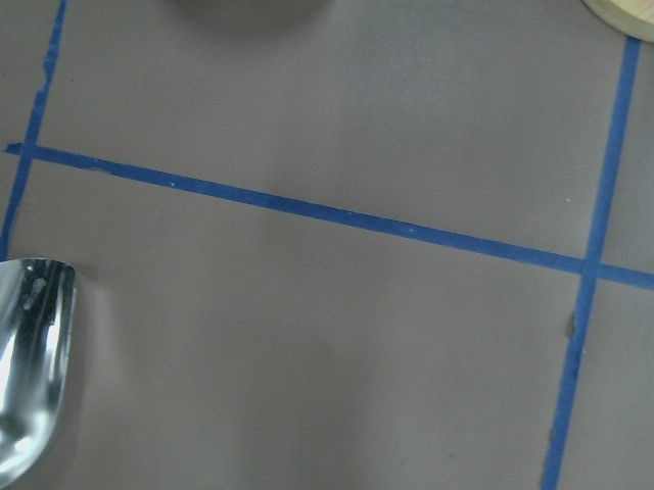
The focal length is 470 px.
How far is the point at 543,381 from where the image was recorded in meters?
0.308

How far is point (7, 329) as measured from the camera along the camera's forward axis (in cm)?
31.8

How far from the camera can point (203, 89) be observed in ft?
1.109

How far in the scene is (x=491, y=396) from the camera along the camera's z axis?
310mm

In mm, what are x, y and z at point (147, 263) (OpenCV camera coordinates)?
(-127, 14, 333)

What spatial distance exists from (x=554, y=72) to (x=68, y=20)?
351 millimetres

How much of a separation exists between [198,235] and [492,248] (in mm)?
201

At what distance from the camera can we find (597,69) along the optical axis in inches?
12.50

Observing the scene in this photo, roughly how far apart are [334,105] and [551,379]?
234 millimetres

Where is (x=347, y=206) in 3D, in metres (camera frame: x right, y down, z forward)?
(0.014, -0.025, 0.325)

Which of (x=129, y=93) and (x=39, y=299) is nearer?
(x=39, y=299)

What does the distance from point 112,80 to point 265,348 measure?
0.224 metres

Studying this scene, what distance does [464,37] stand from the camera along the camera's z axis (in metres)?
0.326

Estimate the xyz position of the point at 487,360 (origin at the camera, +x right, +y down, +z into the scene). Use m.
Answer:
(0.105, 0.078, 0.312)

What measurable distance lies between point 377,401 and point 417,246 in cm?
10.7

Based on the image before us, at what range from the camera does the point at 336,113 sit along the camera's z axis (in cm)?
32.9

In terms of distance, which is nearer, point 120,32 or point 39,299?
point 39,299

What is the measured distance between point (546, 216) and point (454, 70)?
0.117m

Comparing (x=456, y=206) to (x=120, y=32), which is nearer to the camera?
(x=456, y=206)

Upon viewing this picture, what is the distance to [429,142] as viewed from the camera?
323 millimetres

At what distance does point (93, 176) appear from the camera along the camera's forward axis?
0.341 meters
